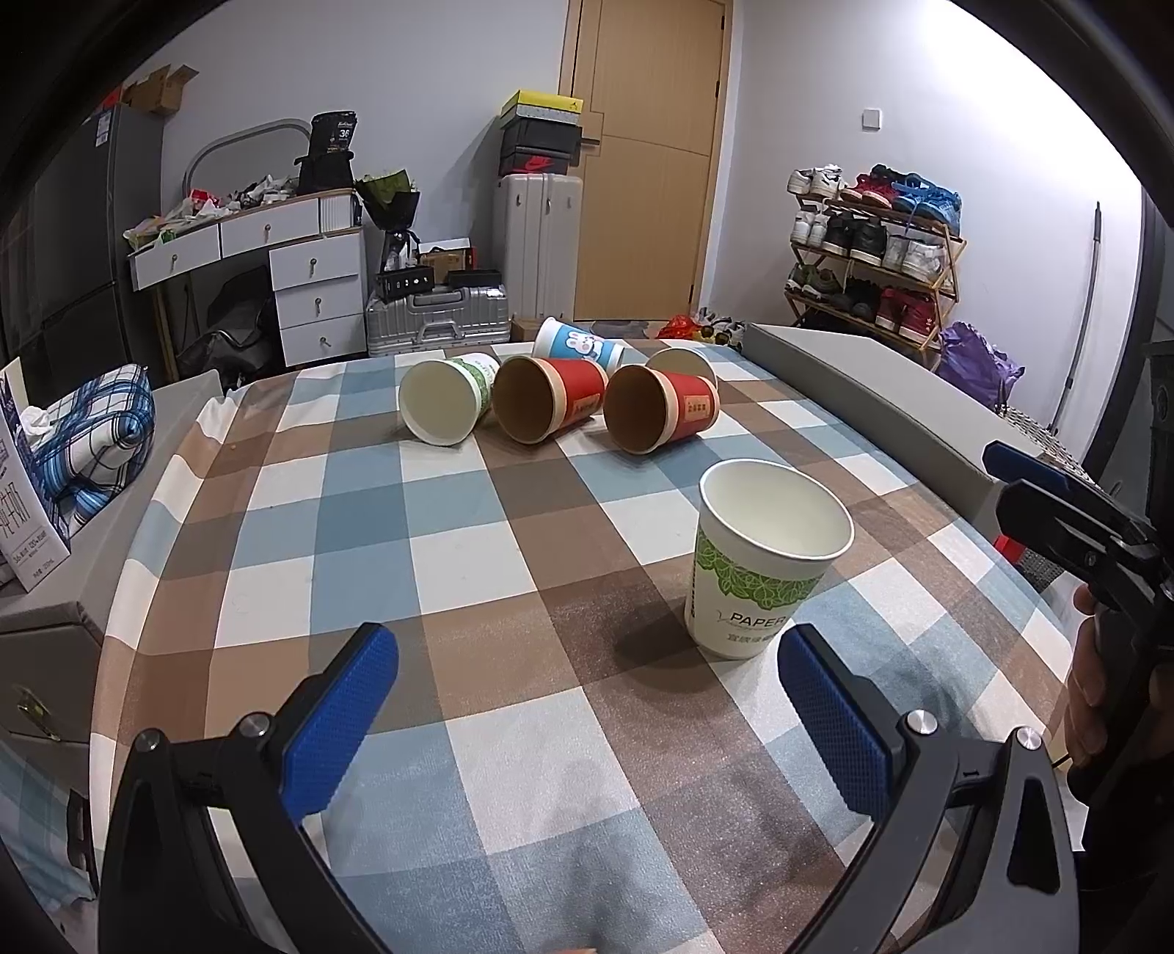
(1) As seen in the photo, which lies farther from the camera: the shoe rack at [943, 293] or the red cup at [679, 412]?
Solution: the shoe rack
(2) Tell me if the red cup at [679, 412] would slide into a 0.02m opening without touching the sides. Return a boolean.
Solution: false
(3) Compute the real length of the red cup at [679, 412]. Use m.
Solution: 0.093m
